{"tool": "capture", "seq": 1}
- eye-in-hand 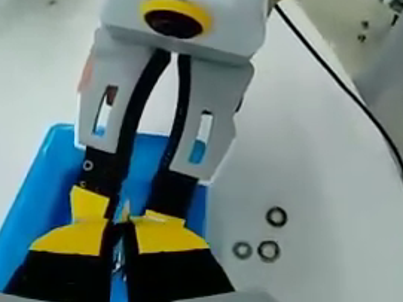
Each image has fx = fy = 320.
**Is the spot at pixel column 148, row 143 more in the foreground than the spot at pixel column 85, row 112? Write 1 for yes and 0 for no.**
0

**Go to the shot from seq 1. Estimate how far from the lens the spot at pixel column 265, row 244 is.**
24.5 centimeters

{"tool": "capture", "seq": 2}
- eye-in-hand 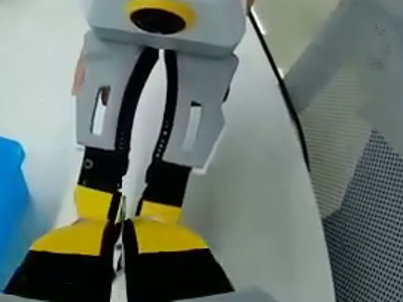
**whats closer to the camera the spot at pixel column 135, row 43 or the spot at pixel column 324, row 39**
The spot at pixel column 135, row 43

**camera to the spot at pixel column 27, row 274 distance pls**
6.8 centimeters

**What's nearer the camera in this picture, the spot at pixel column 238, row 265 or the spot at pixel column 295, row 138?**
The spot at pixel column 238, row 265

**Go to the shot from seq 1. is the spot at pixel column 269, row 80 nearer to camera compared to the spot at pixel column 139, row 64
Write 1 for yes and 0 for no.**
0

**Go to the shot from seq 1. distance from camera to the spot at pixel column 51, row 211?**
22.2 centimeters

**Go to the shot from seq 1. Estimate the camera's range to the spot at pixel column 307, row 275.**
23.0 centimeters

